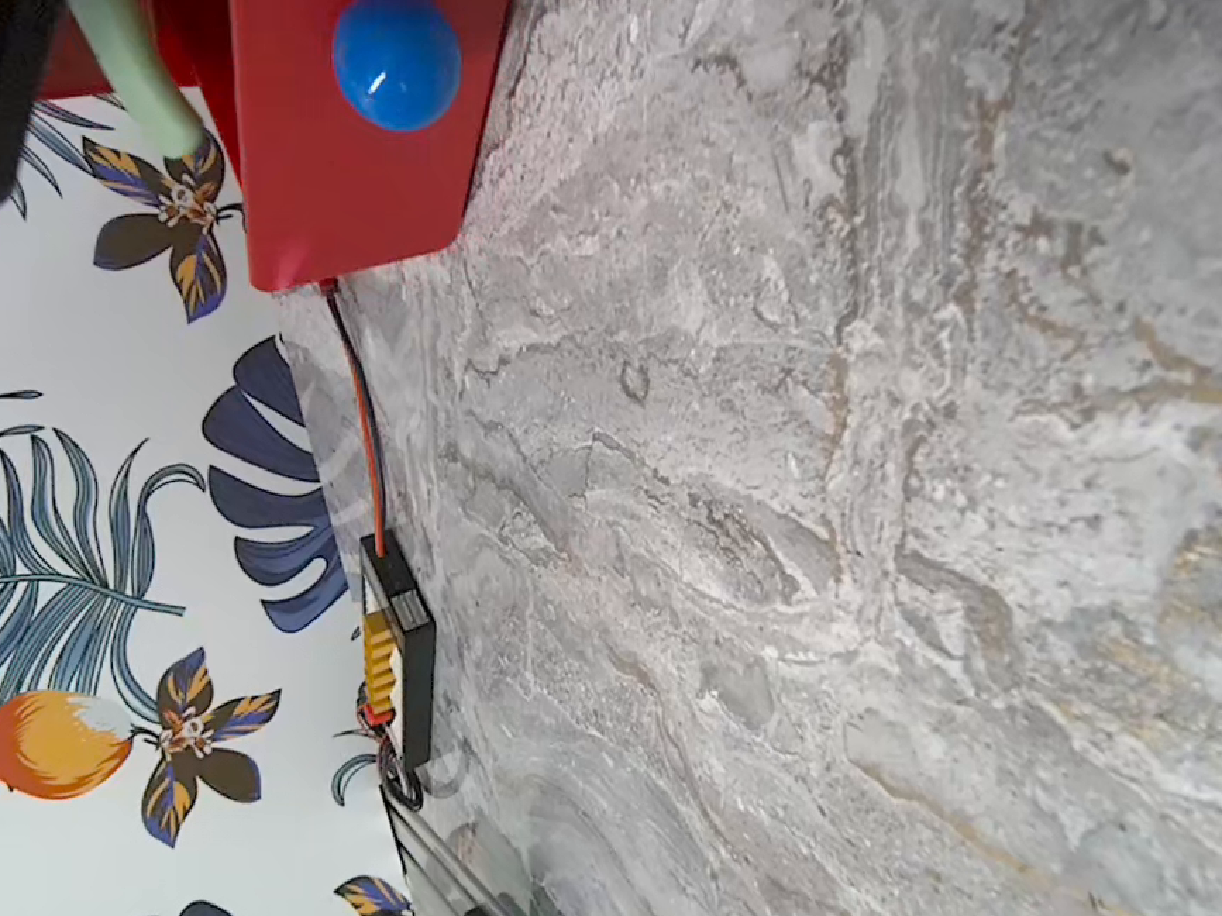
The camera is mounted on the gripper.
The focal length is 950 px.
1. Could a parallel gripper set to 0.047 meters close around the blue round knob at [396, 42]? Answer yes or no.
yes
2. Tell me how far into the scene the blue round knob at [396, 42] sits, measured from the camera. (in meters)
approximately 0.200 meters
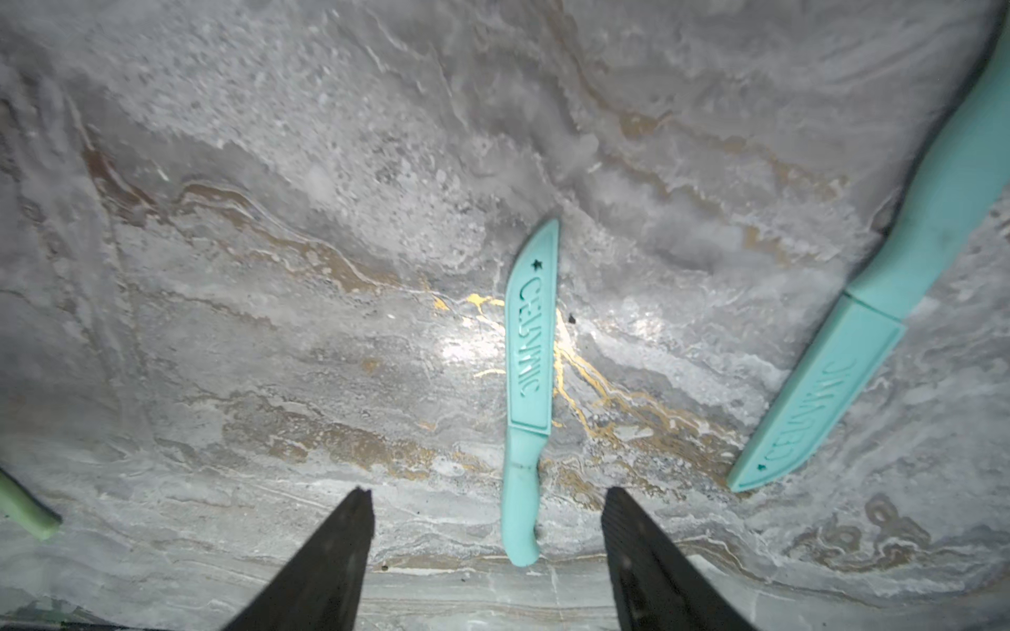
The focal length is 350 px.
3. Could a parallel gripper set to 0.037 meters close around the teal knife at [531, 294]? Answer yes or no.
yes
4. Tell me how far into the scene the teal knife at [531, 294] sits, measured from the camera. (in meters)
approximately 0.131 meters
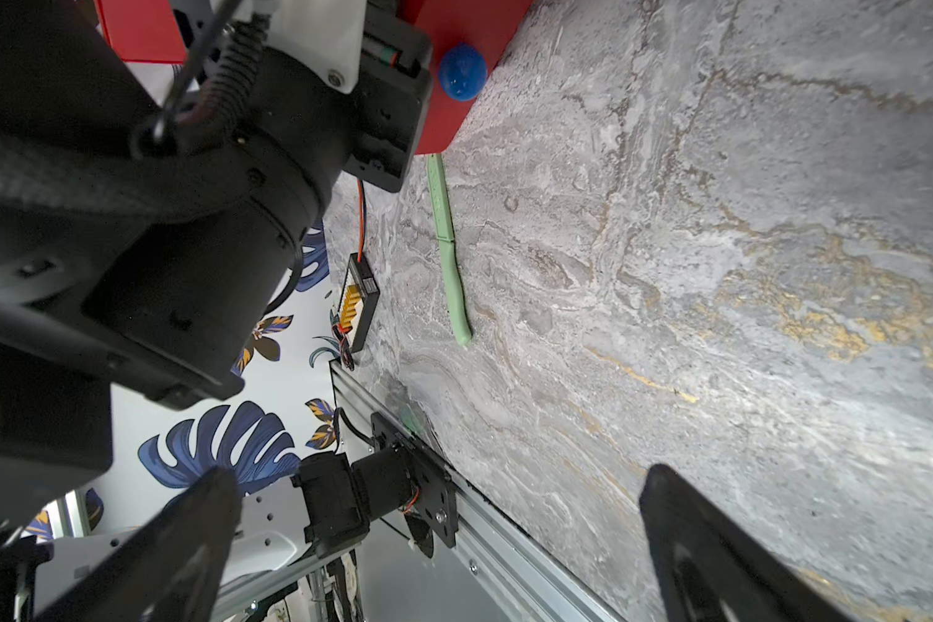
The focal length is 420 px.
5. Tell me how far into the scene the blue round knob at [462, 64] sits, measured from the camera. (in meters)
approximately 0.248 meters
